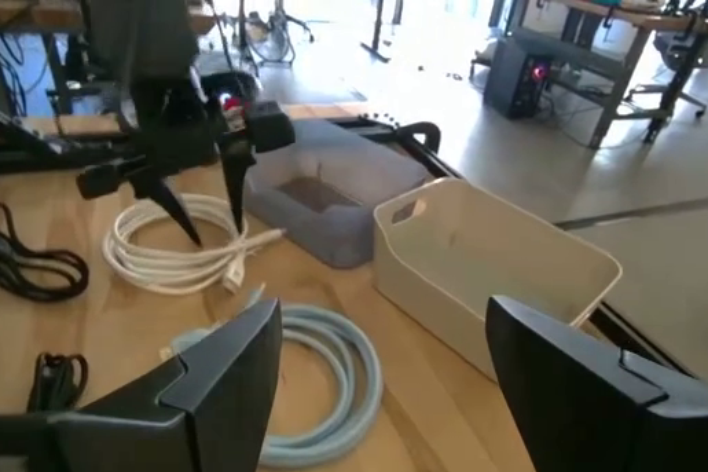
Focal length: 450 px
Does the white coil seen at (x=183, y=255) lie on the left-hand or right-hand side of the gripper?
left
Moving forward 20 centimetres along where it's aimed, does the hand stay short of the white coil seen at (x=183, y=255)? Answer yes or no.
Yes.
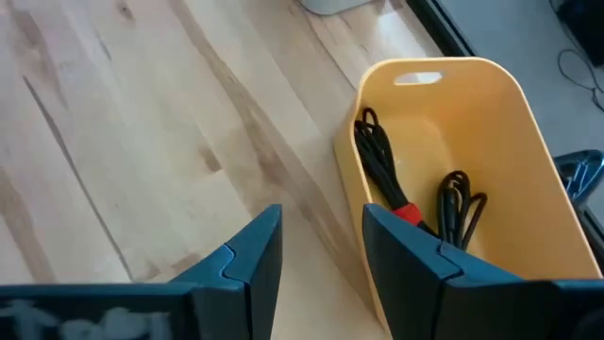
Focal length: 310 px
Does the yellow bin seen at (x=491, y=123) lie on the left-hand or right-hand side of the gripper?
right
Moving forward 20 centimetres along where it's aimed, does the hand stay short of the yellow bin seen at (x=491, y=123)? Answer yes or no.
No.
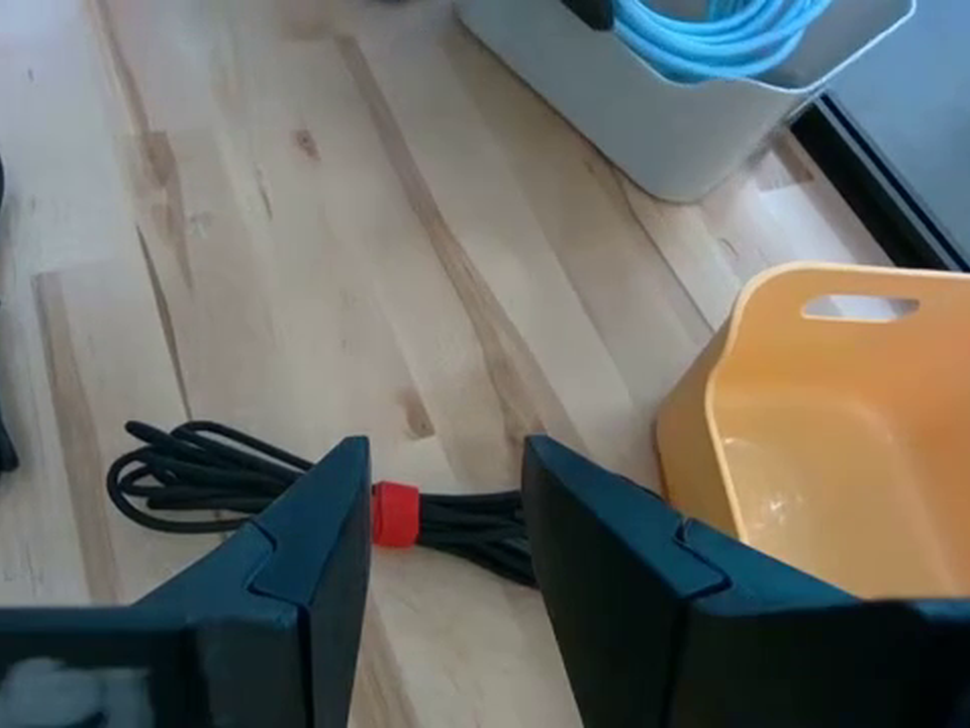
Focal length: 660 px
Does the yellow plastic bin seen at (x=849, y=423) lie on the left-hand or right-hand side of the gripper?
right
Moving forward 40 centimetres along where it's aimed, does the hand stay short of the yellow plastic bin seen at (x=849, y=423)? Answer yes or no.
No.
